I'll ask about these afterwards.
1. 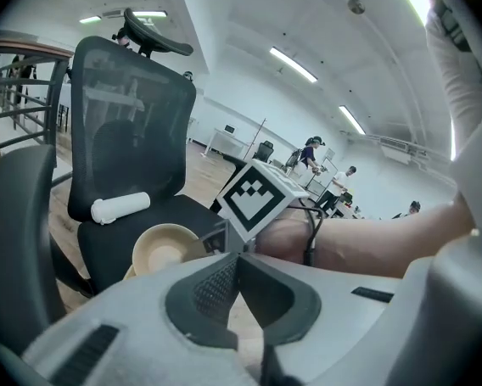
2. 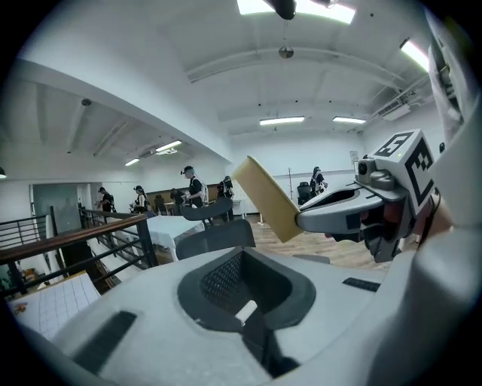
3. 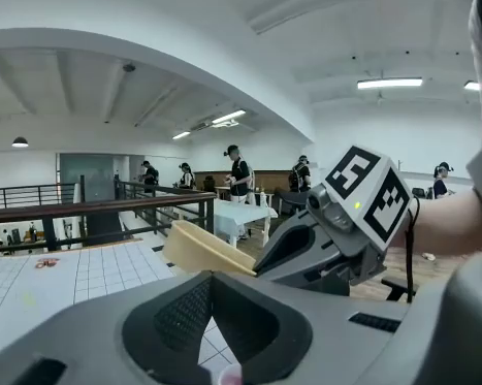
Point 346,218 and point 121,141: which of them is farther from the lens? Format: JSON {"estimate": "point 121,141"}
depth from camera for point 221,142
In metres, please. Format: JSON {"estimate_m": 6.04}
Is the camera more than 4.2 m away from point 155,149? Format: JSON {"estimate": true}
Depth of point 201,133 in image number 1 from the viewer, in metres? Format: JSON {"estimate_m": 3.78}
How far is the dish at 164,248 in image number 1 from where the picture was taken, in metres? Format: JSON {"estimate_m": 0.20}
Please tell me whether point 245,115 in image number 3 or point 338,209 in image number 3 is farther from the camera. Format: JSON {"estimate": "point 245,115 in image number 3"}
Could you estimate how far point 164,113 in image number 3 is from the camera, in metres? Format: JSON {"estimate_m": 4.65}
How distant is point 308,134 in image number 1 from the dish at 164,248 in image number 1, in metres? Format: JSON {"estimate_m": 5.16}
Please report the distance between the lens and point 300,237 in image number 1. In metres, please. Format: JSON {"estimate_m": 0.13}
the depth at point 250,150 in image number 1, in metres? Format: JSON {"estimate_m": 4.25}
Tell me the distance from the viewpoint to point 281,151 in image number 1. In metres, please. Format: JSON {"estimate_m": 4.38}
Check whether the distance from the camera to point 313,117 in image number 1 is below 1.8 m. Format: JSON {"estimate": false}
